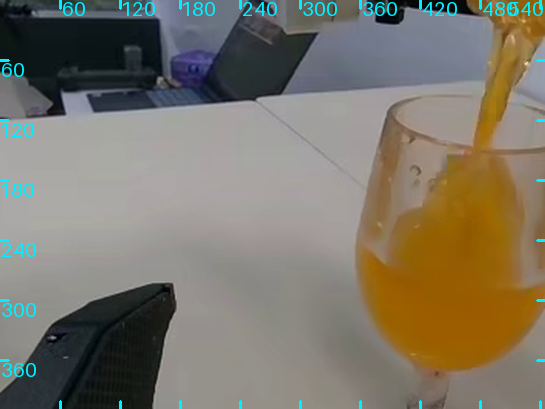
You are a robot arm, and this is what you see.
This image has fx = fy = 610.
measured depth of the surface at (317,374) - 32.9 cm
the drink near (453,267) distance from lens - 19.2 cm
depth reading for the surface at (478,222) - 18.7 cm
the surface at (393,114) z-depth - 20.3 cm
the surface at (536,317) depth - 21.0 cm
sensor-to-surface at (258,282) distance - 41.0 cm
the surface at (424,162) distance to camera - 18.8 cm
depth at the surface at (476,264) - 19.1 cm
